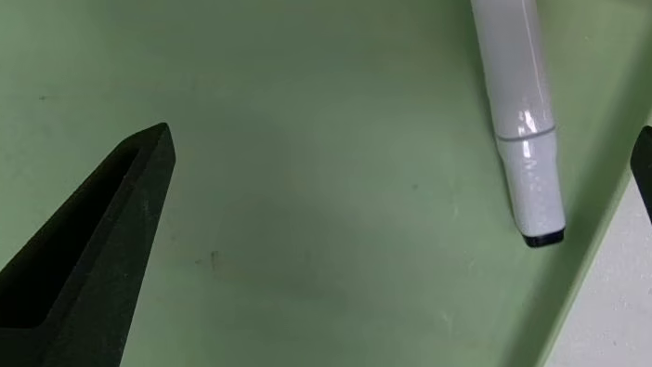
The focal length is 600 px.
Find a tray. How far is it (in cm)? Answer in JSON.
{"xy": [28, 20], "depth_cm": 16.9}
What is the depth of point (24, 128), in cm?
17.8
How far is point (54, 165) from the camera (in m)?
0.182
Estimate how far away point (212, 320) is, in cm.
19.7
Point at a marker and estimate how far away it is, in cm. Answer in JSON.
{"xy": [505, 39], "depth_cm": 15.1}
